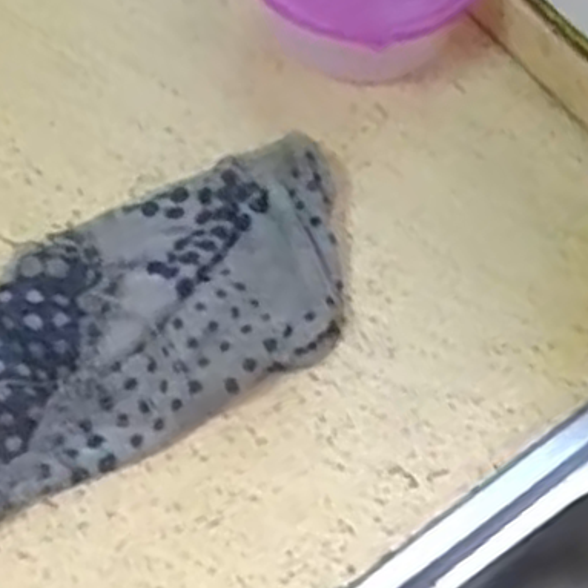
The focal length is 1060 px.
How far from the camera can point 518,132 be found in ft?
2.306

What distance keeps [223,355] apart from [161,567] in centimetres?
11.3

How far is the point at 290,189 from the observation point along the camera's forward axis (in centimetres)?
64.1

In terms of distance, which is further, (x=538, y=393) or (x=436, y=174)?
(x=436, y=174)

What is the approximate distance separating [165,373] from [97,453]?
0.178 ft

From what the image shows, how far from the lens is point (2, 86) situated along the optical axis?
70.8cm

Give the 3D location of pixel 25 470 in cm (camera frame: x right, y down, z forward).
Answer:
(-13.9, 9.1, 56.8)

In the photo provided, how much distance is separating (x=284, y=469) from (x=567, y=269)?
217 millimetres

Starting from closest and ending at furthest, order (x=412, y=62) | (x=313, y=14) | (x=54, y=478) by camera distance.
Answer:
(x=54, y=478)
(x=313, y=14)
(x=412, y=62)

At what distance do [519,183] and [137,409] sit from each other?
285 millimetres

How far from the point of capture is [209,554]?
56.5cm

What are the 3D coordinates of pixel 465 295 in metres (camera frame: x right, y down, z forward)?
(0.104, 0.001, 0.641)

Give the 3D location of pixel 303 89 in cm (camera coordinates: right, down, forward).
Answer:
(0.6, -13.6, 70.3)

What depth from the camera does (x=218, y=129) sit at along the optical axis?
2.269ft

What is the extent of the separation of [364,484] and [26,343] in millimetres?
199

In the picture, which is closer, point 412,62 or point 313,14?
point 313,14

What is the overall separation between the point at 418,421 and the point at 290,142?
0.186 meters

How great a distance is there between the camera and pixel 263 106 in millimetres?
700

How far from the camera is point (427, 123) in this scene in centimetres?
69.9

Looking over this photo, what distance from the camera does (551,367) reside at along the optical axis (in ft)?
2.034

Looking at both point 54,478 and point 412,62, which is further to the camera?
point 412,62

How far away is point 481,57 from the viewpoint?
732 millimetres

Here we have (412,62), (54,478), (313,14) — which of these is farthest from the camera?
(412,62)
